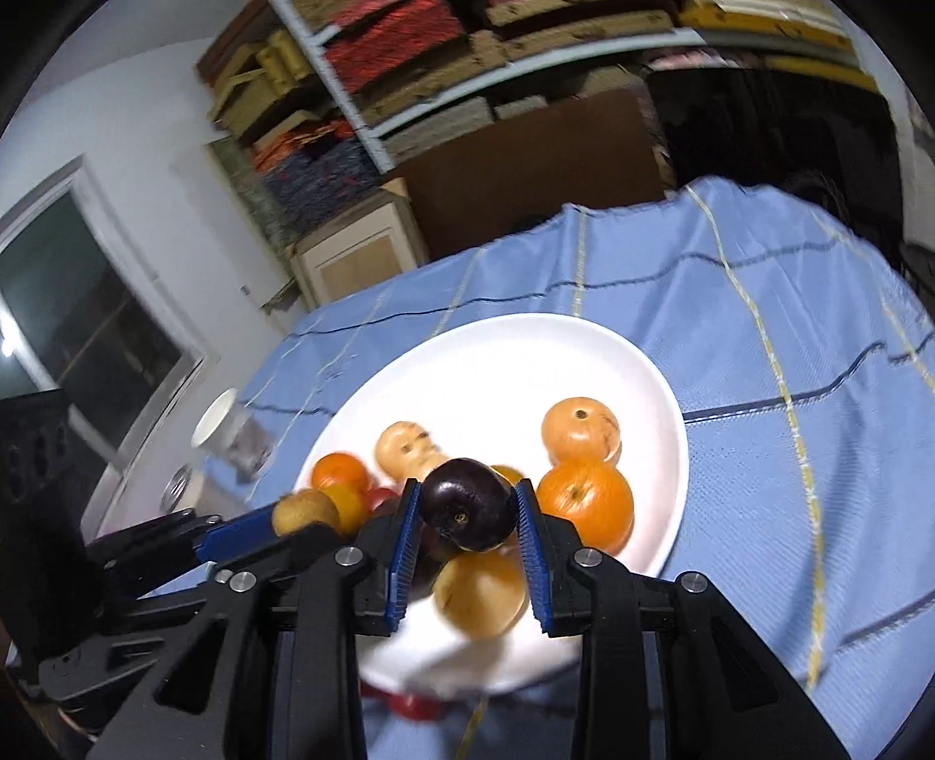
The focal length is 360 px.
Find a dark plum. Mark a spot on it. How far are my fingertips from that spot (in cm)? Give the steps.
Where the fingertips would meet: at (473, 497), depth ≈ 12.9 cm
Dark plum: at (468, 511), depth ≈ 10.6 cm
Forward = object depth - fingertip depth = 10.6 - 12.9 = -2.3 cm
Right of the fingertips ≈ -0.2 cm
Down from the fingertips ≈ -0.2 cm
Distance = sqrt(forward^2 + right^2 + down^2) = sqrt((-2.3)^2 + (-0.2)^2 + (-0.2)^2) = 2.3 cm
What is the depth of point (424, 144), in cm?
100.4
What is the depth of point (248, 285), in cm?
125.2
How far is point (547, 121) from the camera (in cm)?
81.7
